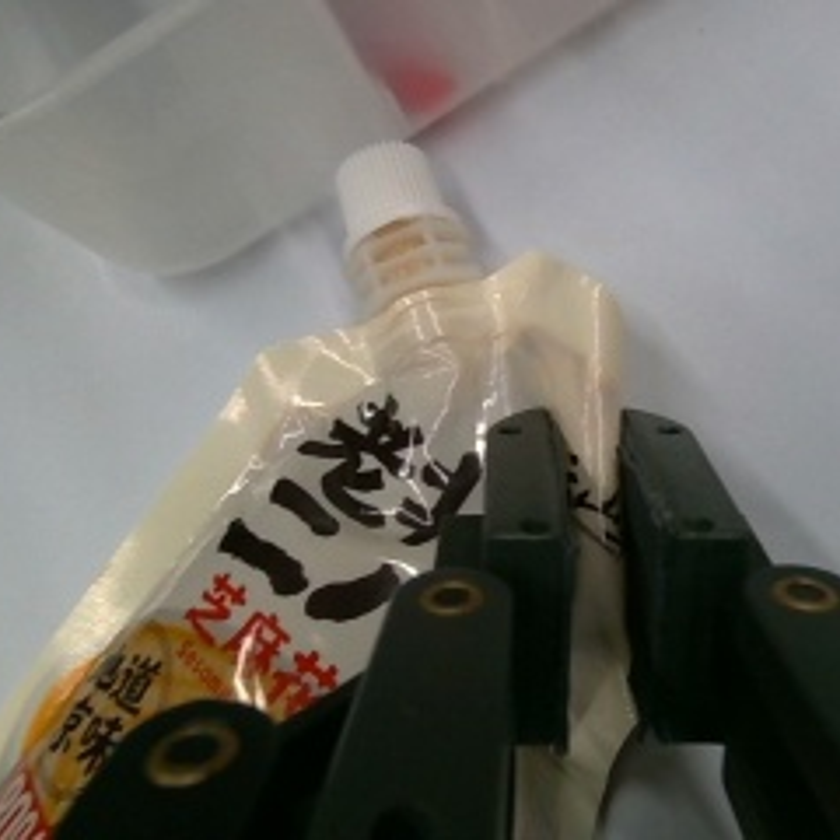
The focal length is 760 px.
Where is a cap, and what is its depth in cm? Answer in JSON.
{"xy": [383, 176], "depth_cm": 11.9}
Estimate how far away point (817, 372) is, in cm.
11.7
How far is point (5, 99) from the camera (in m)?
0.180
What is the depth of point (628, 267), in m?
0.130
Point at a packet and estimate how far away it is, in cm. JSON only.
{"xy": [229, 610], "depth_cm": 10.8}
